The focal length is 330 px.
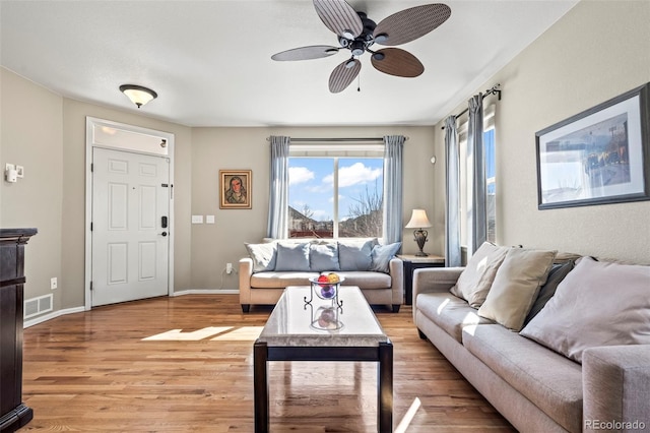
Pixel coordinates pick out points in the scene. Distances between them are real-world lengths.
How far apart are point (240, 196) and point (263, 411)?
152 inches

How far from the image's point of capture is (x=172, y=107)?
13.9 ft

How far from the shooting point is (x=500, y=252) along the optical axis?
98.3 inches

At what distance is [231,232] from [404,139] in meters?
2.95

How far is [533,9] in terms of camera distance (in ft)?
7.51

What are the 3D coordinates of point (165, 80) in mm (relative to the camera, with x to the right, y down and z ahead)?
(-1646, -1395, 3439)

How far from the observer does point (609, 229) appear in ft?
6.52

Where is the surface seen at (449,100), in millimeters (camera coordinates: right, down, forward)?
(1490, -1393, 4004)

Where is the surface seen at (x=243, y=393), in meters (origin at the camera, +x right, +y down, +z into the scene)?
(-0.51, 1.10, 2.07)

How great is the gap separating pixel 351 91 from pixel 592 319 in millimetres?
3058

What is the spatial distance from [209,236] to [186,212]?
0.49m

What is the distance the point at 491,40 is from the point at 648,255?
189 centimetres

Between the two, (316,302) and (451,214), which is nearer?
(316,302)

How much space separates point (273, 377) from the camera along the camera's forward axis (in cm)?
227

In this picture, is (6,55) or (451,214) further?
(451,214)

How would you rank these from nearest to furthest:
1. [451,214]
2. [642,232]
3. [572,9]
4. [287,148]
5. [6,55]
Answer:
[642,232], [572,9], [6,55], [451,214], [287,148]

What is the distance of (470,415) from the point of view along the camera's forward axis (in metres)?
1.83

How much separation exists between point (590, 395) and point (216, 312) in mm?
3620

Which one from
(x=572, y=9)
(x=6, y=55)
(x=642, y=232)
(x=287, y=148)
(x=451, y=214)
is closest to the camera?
(x=642, y=232)

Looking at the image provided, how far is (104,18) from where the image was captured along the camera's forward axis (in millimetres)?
2402

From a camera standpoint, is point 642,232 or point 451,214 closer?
point 642,232

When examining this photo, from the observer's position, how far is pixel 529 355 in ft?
5.08

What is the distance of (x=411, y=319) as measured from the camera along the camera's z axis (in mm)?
3662
